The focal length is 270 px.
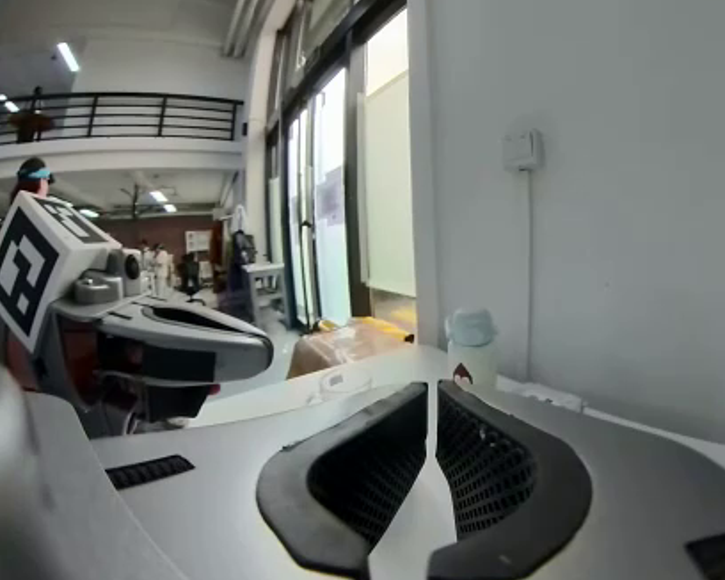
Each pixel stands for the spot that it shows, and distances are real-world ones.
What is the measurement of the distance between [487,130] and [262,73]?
14.113 feet

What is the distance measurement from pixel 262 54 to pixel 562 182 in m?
4.705

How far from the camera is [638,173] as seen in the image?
0.274m

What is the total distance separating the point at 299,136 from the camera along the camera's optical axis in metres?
2.433

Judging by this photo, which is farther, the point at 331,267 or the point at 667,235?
the point at 331,267

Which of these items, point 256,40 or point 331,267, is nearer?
point 331,267

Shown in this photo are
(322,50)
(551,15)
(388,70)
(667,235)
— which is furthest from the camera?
(322,50)

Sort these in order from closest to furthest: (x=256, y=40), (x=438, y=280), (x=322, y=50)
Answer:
(x=438, y=280) < (x=322, y=50) < (x=256, y=40)

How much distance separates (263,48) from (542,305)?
4.892 meters

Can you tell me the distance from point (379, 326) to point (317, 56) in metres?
2.241

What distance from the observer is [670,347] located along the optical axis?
0.271m

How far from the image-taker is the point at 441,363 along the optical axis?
63.8 centimetres

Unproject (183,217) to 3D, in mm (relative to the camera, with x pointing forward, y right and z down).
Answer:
(4040, -2913, -1051)

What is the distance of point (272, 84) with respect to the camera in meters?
3.331

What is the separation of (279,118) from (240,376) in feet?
11.296

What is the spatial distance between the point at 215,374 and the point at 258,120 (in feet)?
14.229

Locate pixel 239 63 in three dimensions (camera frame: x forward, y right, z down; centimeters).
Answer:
(367.3, -237.4, -373.6)

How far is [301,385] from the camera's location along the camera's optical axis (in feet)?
2.015

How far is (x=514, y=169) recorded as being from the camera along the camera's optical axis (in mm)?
485

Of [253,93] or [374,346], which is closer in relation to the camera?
[374,346]

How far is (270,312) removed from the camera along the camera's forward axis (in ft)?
11.150

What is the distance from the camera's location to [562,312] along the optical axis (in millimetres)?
455

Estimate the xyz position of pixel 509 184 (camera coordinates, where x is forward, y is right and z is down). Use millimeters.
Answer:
(511, 323, -237)
